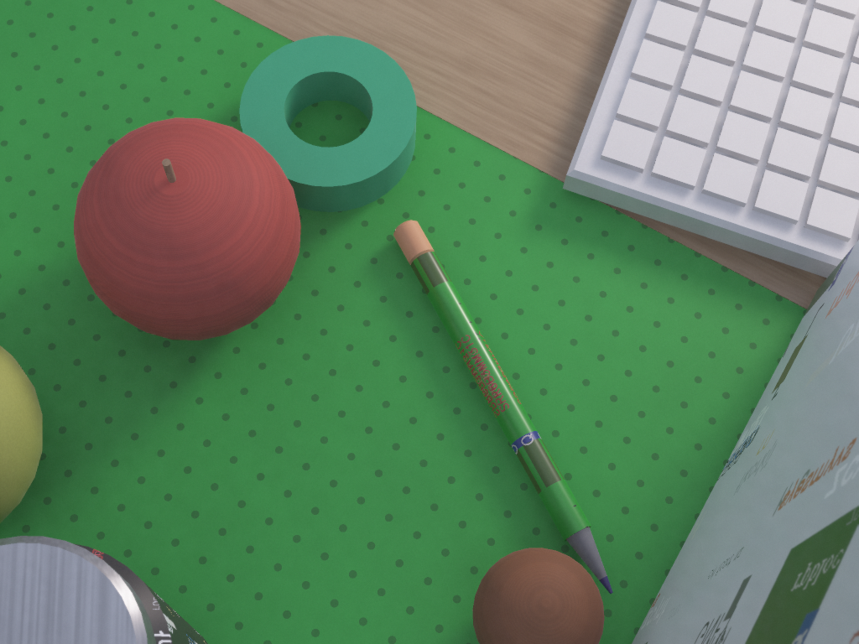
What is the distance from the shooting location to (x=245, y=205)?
362 millimetres

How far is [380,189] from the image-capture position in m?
0.43

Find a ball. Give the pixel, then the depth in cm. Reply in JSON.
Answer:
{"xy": [538, 601], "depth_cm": 34.0}

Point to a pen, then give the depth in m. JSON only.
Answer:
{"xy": [501, 397], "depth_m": 0.395}

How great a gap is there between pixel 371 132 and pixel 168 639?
0.21 meters

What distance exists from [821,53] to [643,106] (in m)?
0.07

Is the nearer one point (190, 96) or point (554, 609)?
point (554, 609)

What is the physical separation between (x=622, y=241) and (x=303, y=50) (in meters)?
0.14

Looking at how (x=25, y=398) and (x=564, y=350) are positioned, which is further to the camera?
(x=564, y=350)

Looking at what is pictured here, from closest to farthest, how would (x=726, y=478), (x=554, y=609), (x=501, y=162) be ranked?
(x=554, y=609)
(x=726, y=478)
(x=501, y=162)

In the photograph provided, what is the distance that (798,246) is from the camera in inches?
16.39

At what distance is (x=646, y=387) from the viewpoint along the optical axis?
0.41 metres

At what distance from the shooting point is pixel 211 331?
1.242 ft

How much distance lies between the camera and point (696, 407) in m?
0.41

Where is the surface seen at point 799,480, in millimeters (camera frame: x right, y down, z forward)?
(78, 34, 250)

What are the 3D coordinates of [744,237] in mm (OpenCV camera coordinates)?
(112, -30, 421)

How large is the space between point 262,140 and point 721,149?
0.17 m

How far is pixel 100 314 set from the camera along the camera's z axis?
413 mm

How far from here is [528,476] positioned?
0.39 metres
